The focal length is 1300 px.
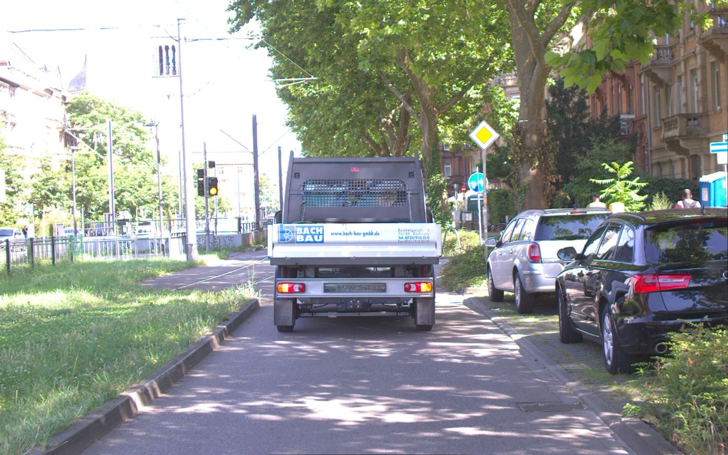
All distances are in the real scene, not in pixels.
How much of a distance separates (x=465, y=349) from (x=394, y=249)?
1.43 m

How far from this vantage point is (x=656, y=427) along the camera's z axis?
861cm

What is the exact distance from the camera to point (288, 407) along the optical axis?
34.6 feet

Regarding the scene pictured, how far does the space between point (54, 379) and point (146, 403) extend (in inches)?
84.9

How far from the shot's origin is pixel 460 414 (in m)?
10.1

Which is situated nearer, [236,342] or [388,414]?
[388,414]

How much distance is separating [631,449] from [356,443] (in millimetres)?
1832

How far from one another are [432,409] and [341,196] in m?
7.35

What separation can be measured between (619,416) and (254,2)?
36.1 metres

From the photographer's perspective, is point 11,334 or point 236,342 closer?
point 236,342

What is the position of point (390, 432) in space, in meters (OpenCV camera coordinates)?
(0.21, 1.49, 9.27)

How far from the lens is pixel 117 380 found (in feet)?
36.3

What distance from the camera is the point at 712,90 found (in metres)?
54.5

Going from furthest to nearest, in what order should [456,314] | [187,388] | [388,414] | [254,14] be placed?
[254,14], [456,314], [187,388], [388,414]

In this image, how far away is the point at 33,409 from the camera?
9.85 m

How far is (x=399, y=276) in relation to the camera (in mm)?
17646

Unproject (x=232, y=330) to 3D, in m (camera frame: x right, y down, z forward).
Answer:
(-1.60, 1.32, 16.10)

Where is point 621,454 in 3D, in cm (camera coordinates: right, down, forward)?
(166, 147, 830)

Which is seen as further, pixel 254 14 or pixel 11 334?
pixel 254 14

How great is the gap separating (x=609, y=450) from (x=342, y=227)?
7028mm

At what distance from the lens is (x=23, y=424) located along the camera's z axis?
9.09m

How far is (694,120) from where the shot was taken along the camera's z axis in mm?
54264

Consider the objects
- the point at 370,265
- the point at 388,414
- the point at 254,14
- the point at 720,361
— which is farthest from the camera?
the point at 254,14
